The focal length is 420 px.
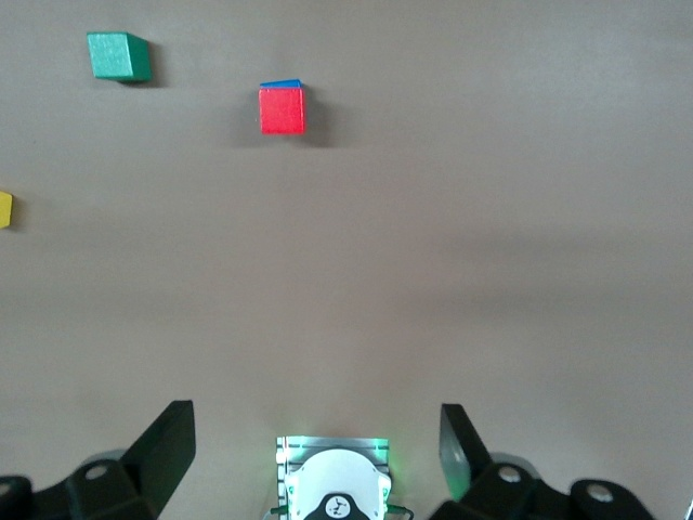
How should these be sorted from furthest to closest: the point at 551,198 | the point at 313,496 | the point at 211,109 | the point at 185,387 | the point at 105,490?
the point at 185,387 > the point at 313,496 > the point at 551,198 > the point at 211,109 > the point at 105,490

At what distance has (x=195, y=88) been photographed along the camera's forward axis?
552 mm

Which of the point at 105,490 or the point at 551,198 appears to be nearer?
the point at 105,490

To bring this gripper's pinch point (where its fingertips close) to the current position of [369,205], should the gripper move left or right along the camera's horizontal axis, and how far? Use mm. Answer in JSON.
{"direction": "right", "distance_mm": 40}

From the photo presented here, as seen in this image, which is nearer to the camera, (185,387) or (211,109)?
(211,109)

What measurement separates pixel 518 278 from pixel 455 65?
0.321 metres

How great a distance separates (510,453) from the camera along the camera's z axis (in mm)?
740

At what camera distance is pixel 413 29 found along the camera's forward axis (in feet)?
1.750

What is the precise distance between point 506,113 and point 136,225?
0.545m

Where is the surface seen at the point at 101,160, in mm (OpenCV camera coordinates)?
(-345, -140, 579)

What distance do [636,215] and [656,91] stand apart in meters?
0.168

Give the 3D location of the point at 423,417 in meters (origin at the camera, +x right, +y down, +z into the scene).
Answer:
(0.128, 0.267, 0.715)

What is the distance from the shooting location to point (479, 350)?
676 mm

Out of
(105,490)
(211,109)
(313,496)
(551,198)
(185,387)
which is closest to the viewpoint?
(105,490)

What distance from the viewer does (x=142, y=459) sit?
0.371 feet

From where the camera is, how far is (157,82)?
0.549 meters

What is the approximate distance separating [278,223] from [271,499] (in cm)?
52.2

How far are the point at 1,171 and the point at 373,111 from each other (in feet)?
1.722

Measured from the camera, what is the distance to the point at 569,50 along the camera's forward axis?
0.542 m

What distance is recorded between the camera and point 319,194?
59.6 cm

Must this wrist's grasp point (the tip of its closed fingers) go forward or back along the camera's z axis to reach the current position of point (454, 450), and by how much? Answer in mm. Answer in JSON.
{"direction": "back", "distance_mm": 36}

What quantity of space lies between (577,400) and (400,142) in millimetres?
528

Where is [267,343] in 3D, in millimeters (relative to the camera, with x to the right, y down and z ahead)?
(-130, 131, 669)

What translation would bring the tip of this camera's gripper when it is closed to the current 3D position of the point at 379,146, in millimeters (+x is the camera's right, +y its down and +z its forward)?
(53, -218, 414)

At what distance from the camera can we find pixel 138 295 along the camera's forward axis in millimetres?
641

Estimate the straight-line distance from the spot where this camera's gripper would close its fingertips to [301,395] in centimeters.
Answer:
56.4
